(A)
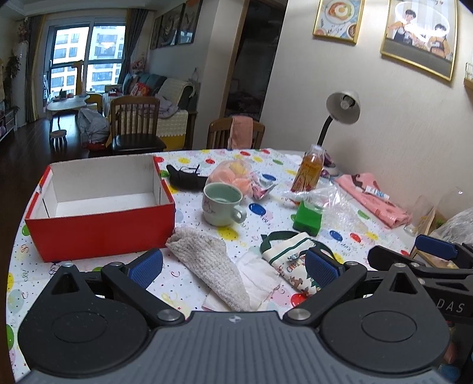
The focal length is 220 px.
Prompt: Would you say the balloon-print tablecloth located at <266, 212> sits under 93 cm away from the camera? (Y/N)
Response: Y

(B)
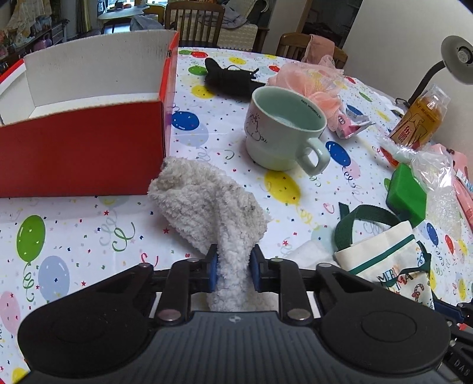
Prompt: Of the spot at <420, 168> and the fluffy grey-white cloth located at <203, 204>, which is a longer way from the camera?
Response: The spot at <420, 168>

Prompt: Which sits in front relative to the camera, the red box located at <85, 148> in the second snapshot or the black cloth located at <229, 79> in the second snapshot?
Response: The red box

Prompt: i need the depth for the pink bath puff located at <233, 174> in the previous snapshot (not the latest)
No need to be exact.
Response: Approximately 56 cm

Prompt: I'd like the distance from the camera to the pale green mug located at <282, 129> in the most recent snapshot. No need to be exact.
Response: Approximately 20 cm

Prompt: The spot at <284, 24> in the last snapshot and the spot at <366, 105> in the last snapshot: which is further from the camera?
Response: The spot at <284, 24> in the last snapshot

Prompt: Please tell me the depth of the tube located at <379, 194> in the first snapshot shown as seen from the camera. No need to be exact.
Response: Approximately 82 cm

